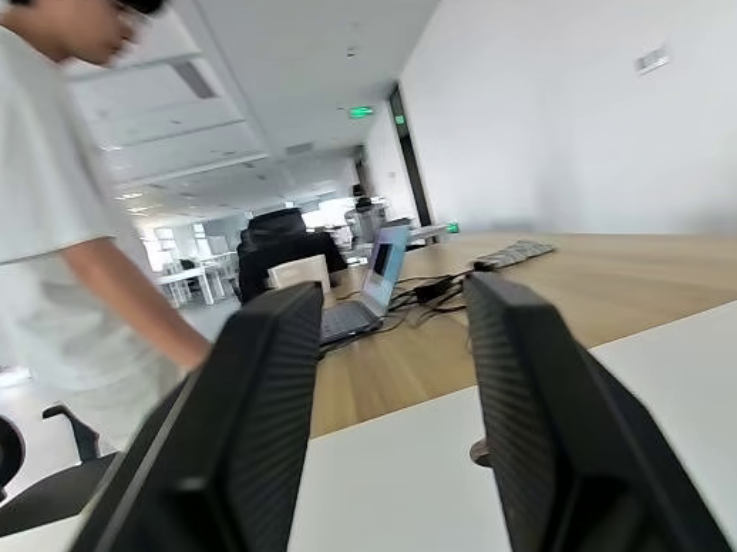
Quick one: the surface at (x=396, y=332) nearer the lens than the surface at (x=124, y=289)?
no

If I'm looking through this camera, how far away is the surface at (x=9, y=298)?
68.4 centimeters

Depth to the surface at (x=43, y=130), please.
64.7 centimeters

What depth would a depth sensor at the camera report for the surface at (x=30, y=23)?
70.1 centimeters

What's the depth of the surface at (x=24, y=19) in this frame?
69.8 centimeters

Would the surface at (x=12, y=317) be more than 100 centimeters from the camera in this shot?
no

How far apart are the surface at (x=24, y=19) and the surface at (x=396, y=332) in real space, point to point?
84.5 centimeters

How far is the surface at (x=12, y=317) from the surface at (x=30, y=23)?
48.8 centimeters

